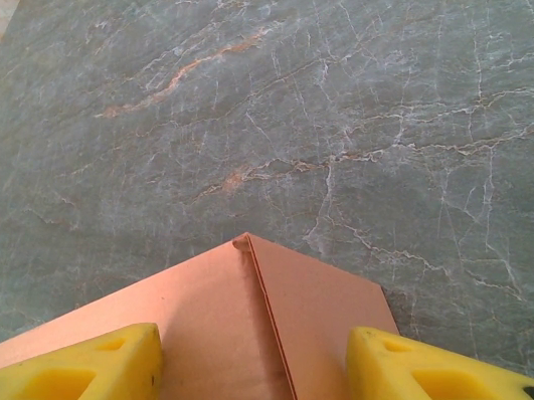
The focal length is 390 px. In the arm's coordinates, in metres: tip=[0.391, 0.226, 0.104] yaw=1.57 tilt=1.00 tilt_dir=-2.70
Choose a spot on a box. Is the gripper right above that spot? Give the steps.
Box: at (231, 333)
Going straight down, the gripper lands at: (256, 345)
Error right in the image: about -0.001 m
Error up in the image: about 0.003 m
Image right, in the arm's axes = (cos(yaw), sin(yaw)) = (cos(1.57), sin(1.57)) = (0.001, 1.000)
Image up, in the arm's axes = (-sin(yaw), cos(yaw)) = (-1.000, 0.001)
Move = error right * image right + error up * image up = -0.001 * (0.001, 1.000) + 0.003 * (-1.000, 0.001) = (-0.003, -0.001) m
Goal = tip + move = (0.391, 0.226) + (-0.003, -0.001) = (0.388, 0.225) m
Length of the move = sqrt((-0.003)^2 + (-0.001)^2) = 0.003 m
Lined up (within 0.02 m)? 0.003 < 0.02, so yes
